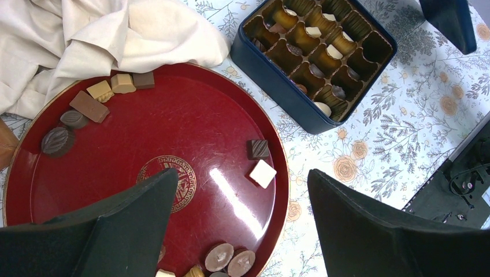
Operator: Going by the picture, should the blue lid be shifted right or left to make it less off-centre?
Robot: left
Operator: In this frame rotated by 180 degrees, is the blue lid to the right or left of the cream square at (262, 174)?
Robot: left
